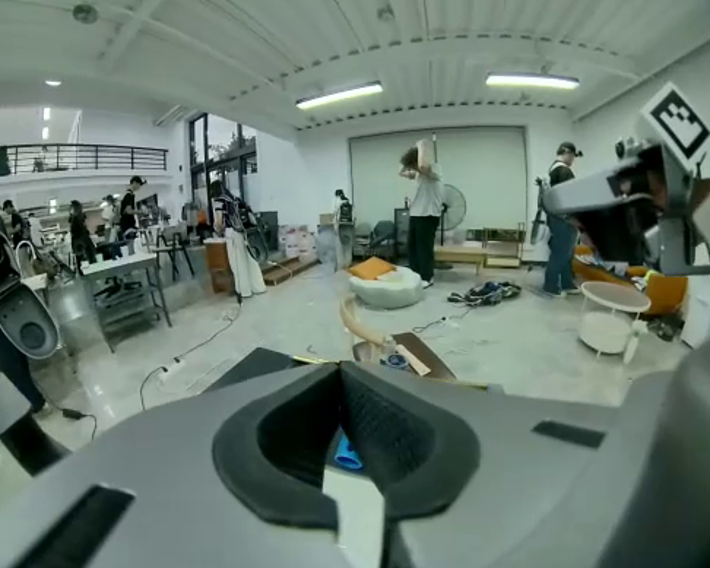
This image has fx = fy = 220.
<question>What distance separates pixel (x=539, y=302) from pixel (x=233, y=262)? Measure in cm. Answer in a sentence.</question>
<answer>I get 370 cm.</answer>
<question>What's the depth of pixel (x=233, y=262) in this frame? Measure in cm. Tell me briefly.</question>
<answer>Somewhere near 253 cm.</answer>
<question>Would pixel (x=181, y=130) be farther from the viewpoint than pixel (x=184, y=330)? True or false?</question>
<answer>true</answer>
